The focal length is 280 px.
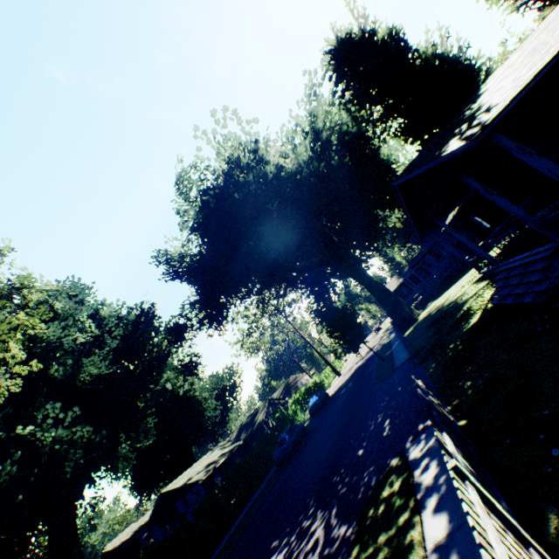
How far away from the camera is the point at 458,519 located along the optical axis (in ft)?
14.5

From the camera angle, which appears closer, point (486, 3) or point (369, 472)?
point (369, 472)

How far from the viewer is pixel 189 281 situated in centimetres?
3391

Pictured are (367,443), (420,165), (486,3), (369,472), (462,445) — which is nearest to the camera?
(462,445)

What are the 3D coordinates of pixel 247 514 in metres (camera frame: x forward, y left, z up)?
(16.77, 1.91, -14.12)

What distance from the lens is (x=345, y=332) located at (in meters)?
24.3

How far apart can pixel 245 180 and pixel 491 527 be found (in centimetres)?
2921

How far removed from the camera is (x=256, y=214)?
971 inches

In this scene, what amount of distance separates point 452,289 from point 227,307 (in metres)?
23.0

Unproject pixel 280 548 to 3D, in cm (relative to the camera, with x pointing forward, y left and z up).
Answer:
(920, -4, -884)

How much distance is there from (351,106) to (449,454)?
26654mm

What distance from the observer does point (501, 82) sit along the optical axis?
8.66 metres

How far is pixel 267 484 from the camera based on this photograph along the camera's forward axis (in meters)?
19.7

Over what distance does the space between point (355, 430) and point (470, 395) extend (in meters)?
7.43

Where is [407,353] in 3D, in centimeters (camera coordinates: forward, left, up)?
(1844, -844, -487)

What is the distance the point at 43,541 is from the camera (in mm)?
48906

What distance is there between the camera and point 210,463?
1452 inches

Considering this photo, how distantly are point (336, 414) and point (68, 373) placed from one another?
21454 mm

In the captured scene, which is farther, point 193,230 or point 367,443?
point 193,230

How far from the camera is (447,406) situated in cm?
805

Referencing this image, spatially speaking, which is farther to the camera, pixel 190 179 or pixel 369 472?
pixel 190 179

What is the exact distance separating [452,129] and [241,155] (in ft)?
73.5

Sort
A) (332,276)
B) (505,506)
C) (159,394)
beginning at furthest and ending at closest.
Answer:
(159,394), (332,276), (505,506)
